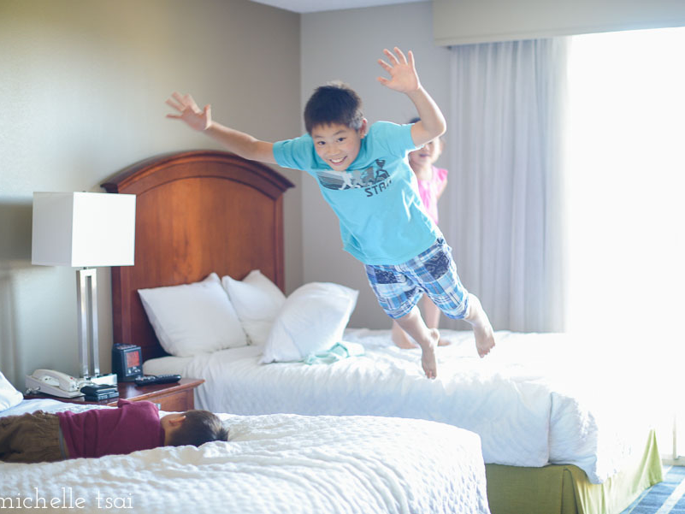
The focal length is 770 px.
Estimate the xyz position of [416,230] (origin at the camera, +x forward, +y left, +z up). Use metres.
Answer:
(2.92, -0.28, 0.10)

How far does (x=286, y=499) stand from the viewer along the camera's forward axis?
1.81 m

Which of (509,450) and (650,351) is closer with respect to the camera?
(509,450)

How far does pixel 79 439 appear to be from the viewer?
7.35 feet

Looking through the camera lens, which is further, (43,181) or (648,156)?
(648,156)

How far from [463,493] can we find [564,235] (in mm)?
2675

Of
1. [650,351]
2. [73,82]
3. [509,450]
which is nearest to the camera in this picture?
[509,450]

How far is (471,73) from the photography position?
4.83m

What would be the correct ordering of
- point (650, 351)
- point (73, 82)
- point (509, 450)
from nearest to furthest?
point (509, 450) → point (73, 82) → point (650, 351)

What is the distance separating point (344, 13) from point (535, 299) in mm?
2313

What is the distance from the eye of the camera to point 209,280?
4259mm

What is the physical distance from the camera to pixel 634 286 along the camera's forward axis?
451 cm

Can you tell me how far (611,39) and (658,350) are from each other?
185 centimetres

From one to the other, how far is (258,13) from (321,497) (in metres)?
3.75

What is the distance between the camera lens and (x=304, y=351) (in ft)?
12.1

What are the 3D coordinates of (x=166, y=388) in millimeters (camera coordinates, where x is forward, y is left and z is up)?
(3361, 768, -574)

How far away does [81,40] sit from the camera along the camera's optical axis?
361cm

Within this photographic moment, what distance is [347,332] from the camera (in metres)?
4.64

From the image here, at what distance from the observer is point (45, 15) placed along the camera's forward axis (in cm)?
342

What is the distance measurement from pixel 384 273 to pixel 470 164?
197cm

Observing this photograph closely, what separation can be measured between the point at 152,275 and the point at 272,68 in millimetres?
1783

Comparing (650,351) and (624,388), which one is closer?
(624,388)

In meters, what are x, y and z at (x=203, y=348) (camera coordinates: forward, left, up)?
(3.93, 0.71, -0.47)
